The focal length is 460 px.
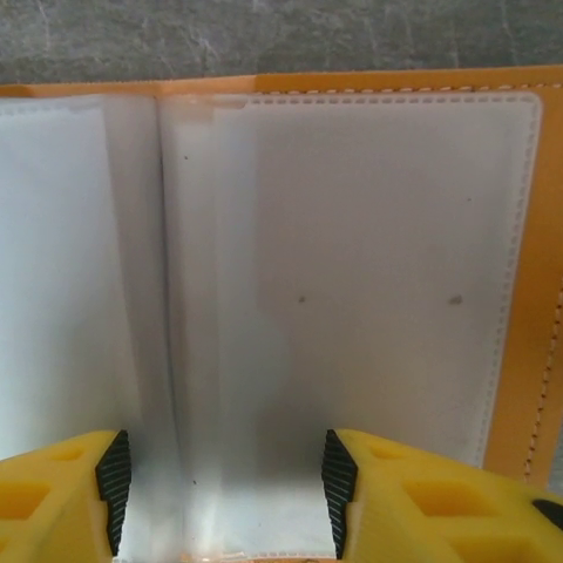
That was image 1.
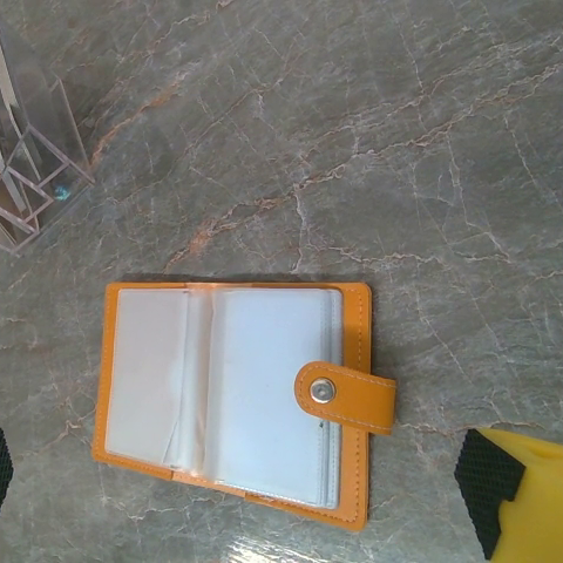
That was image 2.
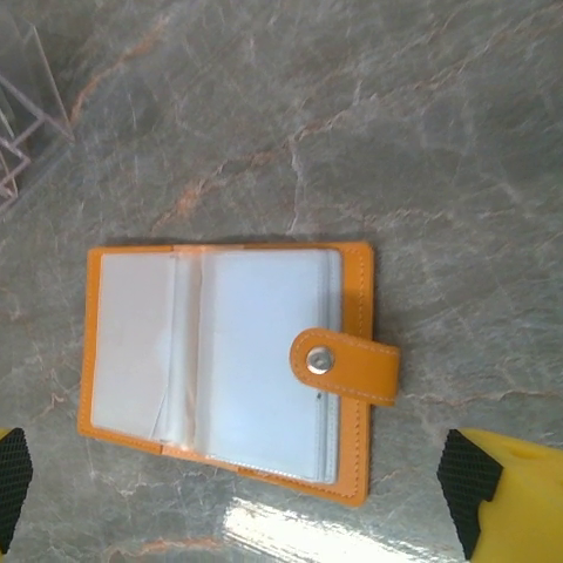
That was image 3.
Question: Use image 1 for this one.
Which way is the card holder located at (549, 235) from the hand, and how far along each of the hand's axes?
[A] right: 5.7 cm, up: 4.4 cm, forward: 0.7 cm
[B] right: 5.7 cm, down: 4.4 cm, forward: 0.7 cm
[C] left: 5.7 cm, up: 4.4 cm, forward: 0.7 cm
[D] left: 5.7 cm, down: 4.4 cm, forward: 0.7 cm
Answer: [A] right: 5.7 cm, up: 4.4 cm, forward: 0.7 cm

